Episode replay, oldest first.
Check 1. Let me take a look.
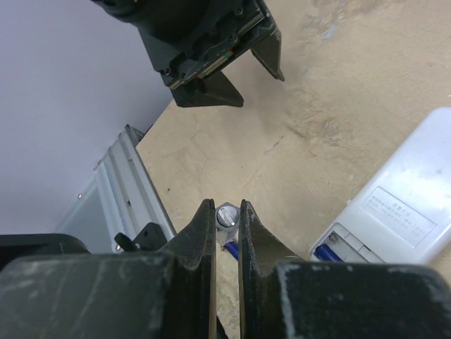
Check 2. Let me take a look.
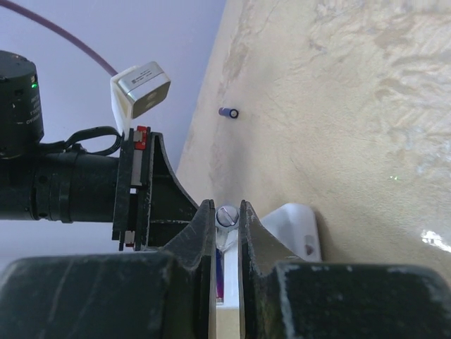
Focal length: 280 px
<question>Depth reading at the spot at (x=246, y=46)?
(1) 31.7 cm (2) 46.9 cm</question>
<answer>(1)</answer>
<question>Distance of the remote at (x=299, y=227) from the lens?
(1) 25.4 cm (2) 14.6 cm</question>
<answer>(2)</answer>
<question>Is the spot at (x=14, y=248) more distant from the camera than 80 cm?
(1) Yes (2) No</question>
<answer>(2)</answer>
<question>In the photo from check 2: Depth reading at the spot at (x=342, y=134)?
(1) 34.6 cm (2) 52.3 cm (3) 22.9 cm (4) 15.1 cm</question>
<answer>(4)</answer>
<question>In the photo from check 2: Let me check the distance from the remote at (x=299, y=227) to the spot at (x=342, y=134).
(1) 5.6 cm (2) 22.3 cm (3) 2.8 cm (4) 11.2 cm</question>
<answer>(1)</answer>
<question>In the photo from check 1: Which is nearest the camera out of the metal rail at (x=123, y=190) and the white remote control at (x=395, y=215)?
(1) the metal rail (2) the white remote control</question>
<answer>(2)</answer>
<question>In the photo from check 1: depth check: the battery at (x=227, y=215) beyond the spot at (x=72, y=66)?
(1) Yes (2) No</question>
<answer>(2)</answer>
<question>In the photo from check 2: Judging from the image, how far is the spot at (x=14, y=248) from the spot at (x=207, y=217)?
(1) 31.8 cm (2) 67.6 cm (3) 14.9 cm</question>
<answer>(2)</answer>
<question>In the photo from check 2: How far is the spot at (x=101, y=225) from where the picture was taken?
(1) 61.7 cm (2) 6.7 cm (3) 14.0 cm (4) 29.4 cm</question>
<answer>(1)</answer>
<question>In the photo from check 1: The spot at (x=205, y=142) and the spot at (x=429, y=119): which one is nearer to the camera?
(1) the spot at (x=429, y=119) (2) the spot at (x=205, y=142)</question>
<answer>(1)</answer>
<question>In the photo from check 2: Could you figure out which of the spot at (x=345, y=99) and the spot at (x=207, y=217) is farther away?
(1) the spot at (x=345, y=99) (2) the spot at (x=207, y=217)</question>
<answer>(1)</answer>
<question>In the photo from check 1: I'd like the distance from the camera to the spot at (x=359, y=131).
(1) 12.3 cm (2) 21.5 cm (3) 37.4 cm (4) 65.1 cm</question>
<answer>(2)</answer>
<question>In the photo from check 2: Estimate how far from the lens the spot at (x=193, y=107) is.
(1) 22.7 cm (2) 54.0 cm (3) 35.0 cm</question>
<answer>(2)</answer>
